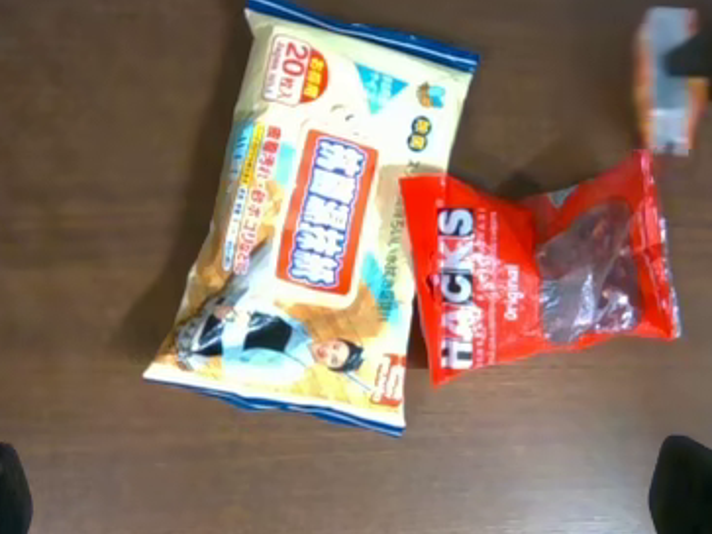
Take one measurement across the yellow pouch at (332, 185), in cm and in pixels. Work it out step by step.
True size: about 21.7 cm
Endpoints: (272, 407), (376, 29)
Size in pixels = sqrt((376 - 272)^2 + (407 - 29)^2) = 392 px
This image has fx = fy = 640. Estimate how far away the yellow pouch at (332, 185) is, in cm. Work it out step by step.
Depth = focal length * true size / size in pixels = 640 * 21.7 / 392 = 35.4 cm
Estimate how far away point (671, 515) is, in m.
0.091
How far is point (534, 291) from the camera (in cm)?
34.0
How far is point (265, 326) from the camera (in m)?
0.320
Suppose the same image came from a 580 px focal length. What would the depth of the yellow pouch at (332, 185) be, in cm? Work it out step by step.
Depth = focal length * true size / size in pixels = 580 * 21.7 / 392 = 32.1 cm
